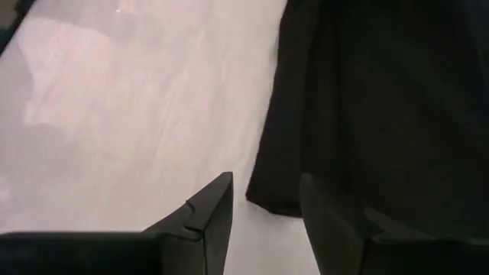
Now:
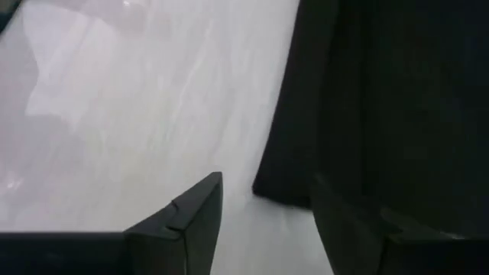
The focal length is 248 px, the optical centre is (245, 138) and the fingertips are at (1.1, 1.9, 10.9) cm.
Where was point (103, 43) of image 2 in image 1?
[98, 52]
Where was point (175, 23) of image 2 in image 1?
[165, 33]
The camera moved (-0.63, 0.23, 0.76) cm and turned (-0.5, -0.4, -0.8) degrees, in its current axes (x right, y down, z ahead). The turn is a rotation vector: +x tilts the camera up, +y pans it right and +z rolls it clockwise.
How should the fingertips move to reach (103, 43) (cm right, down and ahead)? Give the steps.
In image 1: (98, 52)
Lens distortion: small
With the camera's turn undone = (98, 52) rotated by (0.5, 0.4, 0.8) degrees = (101, 48)
Parallax in y = 48 - 43 = 5 px, too small to triangulate
Depth ≈ 18.7 cm
Right of the camera ≈ -10.9 cm
Down from the camera ≈ -7.3 cm
Offset = (right, down, depth) - fingertips = (-10.9, -7.3, 18.7) - (1.1, 1.9, 10.9) = (-12.0, -9.2, 7.8) cm
Is that point where the fingertips would close? no
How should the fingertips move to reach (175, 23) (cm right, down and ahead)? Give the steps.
In image 1: (165, 33)
Lens distortion: small
With the camera's turn undone = (165, 33) rotated by (0.5, 0.4, 0.8) degrees = (168, 30)
Parallax in x = 168 - 175 = -7 px, too small to triangulate
Depth ≈ 19.2 cm
Right of the camera = (x - centre x) × depth / focal length = (175 - 245) × 19.2 / 248 = -5.4 cm
Down from the camera = (y - centre y) × depth / focal length = (23 - 138) × 19.2 / 248 = -8.9 cm
Offset = (right, down, depth) - fingertips = (-5.4, -8.9, 19.2) - (1.1, 1.9, 10.9) = (-6.5, -10.8, 8.3) cm
Is that point where the fingertips would close? no
